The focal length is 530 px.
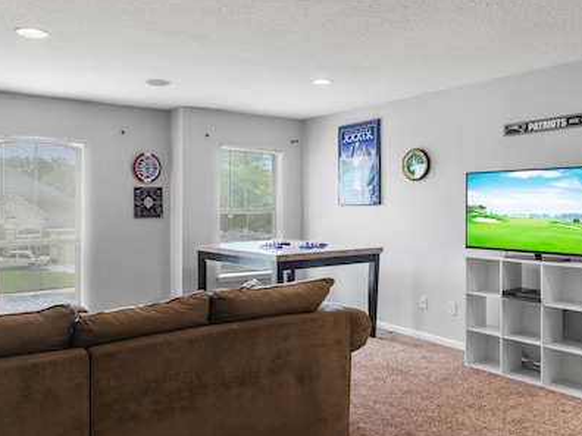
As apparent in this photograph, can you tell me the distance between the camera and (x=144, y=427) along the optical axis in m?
2.05

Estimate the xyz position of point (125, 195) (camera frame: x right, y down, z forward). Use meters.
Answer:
(-1.75, -0.23, 5.42)

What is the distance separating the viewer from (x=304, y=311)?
2.67 metres

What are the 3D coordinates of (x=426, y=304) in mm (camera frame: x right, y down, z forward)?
(1274, 824, 5261)

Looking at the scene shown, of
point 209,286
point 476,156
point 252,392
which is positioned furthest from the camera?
point 209,286

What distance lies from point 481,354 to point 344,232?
80.0 inches

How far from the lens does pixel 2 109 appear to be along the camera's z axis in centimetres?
463

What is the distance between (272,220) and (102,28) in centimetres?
375

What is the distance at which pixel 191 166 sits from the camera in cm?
563

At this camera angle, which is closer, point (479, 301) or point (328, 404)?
point (328, 404)

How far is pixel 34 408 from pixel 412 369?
3145 mm

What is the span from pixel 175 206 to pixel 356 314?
330 cm

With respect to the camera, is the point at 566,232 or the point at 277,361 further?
the point at 566,232

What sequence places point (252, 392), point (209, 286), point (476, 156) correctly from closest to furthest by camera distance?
point (252, 392)
point (476, 156)
point (209, 286)

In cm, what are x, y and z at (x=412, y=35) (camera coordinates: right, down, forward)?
(75, -115, 341)

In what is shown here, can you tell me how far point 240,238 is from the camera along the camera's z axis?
6223mm

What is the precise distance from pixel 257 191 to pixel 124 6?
3746mm

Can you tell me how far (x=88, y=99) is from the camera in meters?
5.03

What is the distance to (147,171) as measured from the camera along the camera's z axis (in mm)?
5567

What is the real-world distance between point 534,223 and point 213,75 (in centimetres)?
271

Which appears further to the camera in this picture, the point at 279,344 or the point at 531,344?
the point at 531,344

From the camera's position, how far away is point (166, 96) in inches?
197

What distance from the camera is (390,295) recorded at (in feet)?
18.4
